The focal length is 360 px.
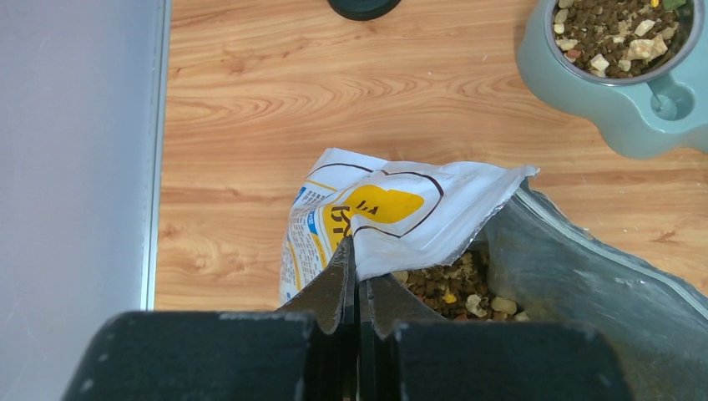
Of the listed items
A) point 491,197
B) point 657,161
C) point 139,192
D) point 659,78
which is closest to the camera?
point 491,197

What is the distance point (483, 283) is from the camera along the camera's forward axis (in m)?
0.283

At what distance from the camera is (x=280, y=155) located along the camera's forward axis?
455mm

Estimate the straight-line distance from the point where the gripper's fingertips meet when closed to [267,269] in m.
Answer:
0.323

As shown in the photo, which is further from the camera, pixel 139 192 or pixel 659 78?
pixel 139 192

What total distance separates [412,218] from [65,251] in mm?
470

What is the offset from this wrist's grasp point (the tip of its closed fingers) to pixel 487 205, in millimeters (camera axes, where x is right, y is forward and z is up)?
(44, -29, 17)

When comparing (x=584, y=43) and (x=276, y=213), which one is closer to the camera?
(x=584, y=43)

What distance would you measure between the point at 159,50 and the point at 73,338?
0.395 metres

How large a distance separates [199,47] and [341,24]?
0.203 metres

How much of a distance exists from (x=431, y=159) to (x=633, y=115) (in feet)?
0.640

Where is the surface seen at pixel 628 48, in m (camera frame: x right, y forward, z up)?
(0.260, 0.346, 0.151)

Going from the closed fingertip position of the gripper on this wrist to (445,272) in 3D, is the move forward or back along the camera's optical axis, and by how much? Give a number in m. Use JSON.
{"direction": "forward", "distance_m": 0.146}

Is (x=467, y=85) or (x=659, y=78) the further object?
(x=467, y=85)

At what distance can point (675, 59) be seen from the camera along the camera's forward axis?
1.068 feet

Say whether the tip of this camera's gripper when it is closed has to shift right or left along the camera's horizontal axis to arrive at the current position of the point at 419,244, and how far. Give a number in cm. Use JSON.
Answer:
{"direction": "right", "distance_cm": 2.1}

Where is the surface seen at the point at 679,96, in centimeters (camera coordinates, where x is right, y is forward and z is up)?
(29.4, 32.9, 9.9)

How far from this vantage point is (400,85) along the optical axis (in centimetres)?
43.2

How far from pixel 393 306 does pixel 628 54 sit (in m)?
0.394

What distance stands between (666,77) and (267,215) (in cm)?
43.7

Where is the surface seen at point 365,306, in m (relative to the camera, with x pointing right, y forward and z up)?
(0.001, 0.086, -0.024)

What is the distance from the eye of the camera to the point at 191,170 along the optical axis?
48.0cm

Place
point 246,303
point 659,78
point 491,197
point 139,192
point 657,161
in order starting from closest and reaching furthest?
point 491,197 → point 659,78 → point 657,161 → point 246,303 → point 139,192

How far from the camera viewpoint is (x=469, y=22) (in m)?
0.421

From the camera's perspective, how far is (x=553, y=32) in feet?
1.155

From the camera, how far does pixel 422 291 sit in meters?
0.300

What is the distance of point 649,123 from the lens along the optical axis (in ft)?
1.072
